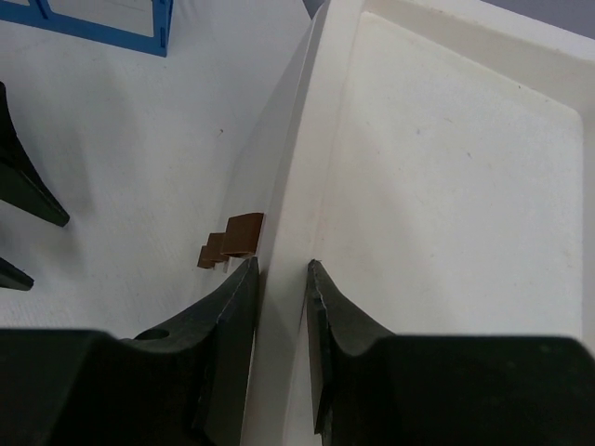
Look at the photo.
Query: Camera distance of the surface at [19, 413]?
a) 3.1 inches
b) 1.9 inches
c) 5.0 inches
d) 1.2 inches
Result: d) 1.2 inches
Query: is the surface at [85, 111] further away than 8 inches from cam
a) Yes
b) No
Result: a) Yes
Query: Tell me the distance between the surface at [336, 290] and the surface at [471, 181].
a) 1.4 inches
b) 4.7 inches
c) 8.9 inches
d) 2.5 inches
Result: b) 4.7 inches
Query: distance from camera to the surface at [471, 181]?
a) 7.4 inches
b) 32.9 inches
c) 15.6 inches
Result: a) 7.4 inches
